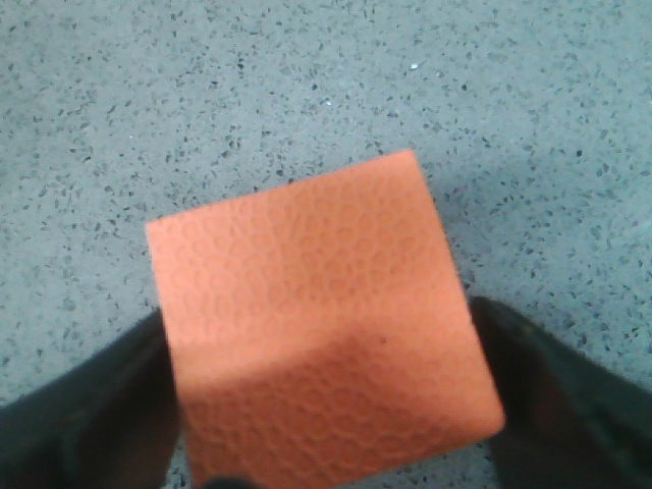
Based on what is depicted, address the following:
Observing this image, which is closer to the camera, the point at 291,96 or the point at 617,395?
the point at 617,395

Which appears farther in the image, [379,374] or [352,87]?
[352,87]

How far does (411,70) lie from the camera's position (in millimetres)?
185

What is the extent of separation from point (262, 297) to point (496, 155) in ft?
0.363

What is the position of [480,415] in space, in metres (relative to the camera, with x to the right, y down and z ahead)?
(0.028, 0.035, 0.092)

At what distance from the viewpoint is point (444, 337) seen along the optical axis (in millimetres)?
96

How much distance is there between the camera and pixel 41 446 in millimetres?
65

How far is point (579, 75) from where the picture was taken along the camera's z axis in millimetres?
183

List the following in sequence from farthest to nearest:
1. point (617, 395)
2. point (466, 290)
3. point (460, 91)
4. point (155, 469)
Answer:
point (460, 91) → point (466, 290) → point (155, 469) → point (617, 395)

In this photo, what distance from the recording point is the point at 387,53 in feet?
0.617

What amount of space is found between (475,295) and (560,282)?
1.08 inches

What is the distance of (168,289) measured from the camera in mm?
99

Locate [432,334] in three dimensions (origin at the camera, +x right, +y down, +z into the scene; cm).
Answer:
(2.0, 2.2, 9.6)

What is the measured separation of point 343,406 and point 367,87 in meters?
0.124

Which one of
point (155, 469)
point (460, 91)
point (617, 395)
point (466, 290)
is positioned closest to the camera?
point (617, 395)

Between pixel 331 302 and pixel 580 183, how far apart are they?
114 mm

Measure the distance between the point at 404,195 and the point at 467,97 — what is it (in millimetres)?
93

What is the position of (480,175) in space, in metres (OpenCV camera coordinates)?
(0.052, -0.016, 0.171)

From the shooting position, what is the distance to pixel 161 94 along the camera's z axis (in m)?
0.184

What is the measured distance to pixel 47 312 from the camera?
159mm

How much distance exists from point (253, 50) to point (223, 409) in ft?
0.457

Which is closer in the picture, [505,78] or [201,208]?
[201,208]

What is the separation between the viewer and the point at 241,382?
9.4 cm
